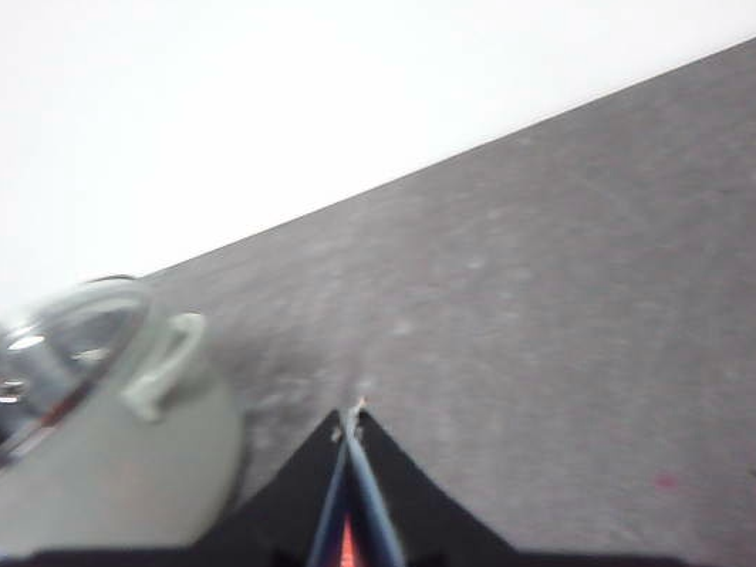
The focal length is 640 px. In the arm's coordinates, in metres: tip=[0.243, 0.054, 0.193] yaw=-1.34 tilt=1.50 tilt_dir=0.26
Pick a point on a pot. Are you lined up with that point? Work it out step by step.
Pot: at (97, 461)
Spot straight below the gripper: below the image
Offset right in the image ~ -0.175 m
Offset up in the image ~ 0.159 m
Image right, in the arm's axes = (cos(yaw), sin(yaw)) = (cos(-1.34), sin(-1.34)) = (0.229, -0.973)
Image up, in the arm's axes = (-sin(yaw), cos(yaw)) = (0.973, 0.229)
Move = offset right * image right + offset up * image up = -0.175 * (0.229, -0.973) + 0.159 * (0.973, 0.229) = (0.115, 0.207) m
Target = tip + move = (0.243, 0.054) + (0.115, 0.207) = (0.358, 0.261) m
Distance to move = sqrt(0.115**2 + 0.207**2) = 0.237 m
Lined up (within 0.02 m)? 0.237 >= 0.02, so no
